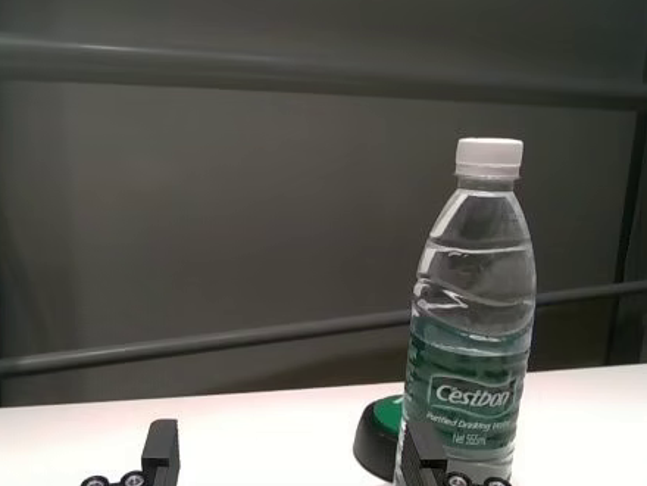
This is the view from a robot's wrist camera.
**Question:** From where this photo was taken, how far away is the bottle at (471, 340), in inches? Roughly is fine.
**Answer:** It's roughly 12 inches from the lens.

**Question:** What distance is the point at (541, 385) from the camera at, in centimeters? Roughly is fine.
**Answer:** Maybe 58 centimeters.

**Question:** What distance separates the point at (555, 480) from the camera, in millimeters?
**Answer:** I'd say 409 millimeters.

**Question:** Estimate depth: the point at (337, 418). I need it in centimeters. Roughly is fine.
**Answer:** It's 48 centimeters away.

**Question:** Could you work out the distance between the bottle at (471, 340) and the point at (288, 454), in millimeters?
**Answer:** Around 185 millimeters.

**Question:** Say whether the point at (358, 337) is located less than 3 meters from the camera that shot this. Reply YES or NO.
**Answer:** YES

